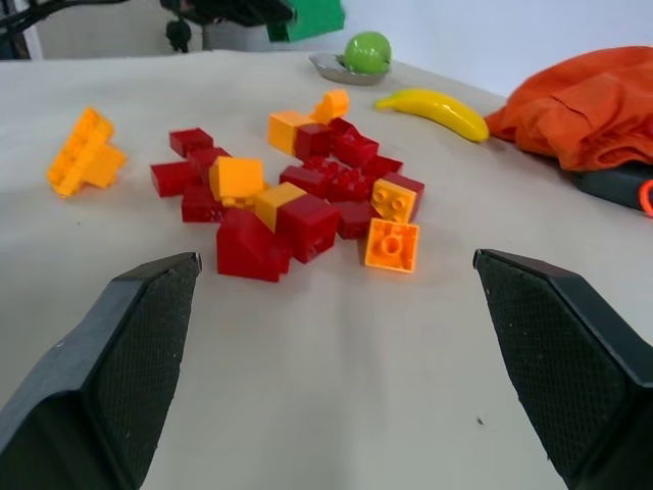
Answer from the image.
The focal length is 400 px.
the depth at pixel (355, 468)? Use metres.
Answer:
Roughly 0.162 m.
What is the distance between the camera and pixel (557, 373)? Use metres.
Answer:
I'd estimate 0.070 m.
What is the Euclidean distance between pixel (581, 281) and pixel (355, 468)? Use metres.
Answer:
I'd say 0.126 m.
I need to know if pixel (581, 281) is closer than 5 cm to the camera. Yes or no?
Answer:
No
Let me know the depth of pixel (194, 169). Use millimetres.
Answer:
321 mm or so.
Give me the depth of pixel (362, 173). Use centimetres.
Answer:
Depth: 35.6 cm.
